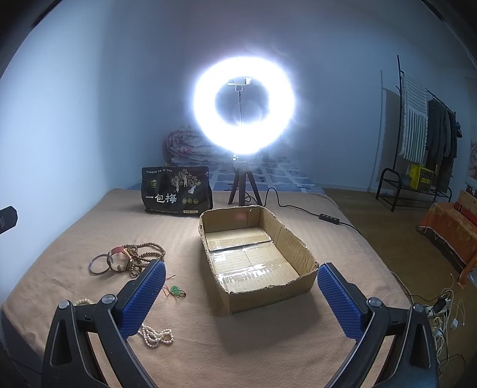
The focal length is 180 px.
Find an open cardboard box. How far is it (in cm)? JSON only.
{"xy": [298, 248], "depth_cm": 34.7}
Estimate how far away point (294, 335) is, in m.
0.224
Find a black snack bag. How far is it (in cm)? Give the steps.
Position in the image: (177, 191)
Edges: (176, 215), (177, 166)
Apparent size = √((177 - 176)² + (215 - 166)²) = 49 px
Actual size ≈ 15.2 cm
Depth = focal length · actual size / apparent size = 180 · 15.2 / 49 = 55.8 cm
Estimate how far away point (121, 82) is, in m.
0.600
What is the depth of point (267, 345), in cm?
21.2
